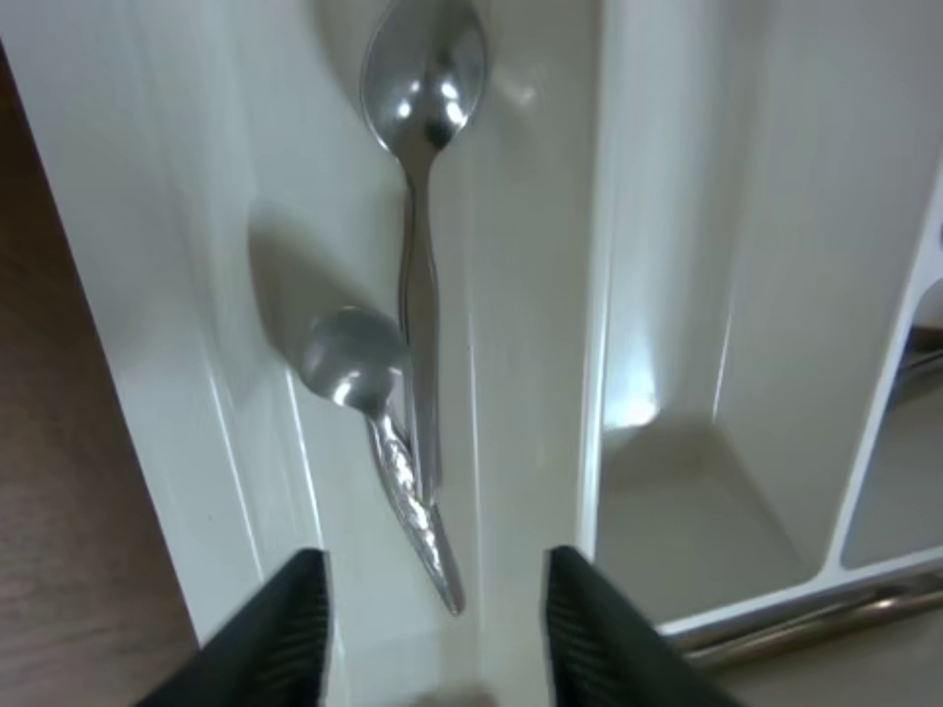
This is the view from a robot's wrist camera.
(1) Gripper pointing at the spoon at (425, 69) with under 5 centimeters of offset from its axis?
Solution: No.
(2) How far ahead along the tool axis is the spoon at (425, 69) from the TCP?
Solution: About 70 millimeters.
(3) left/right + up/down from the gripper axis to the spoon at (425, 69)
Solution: Left: 3 millimeters, up: 67 millimeters.
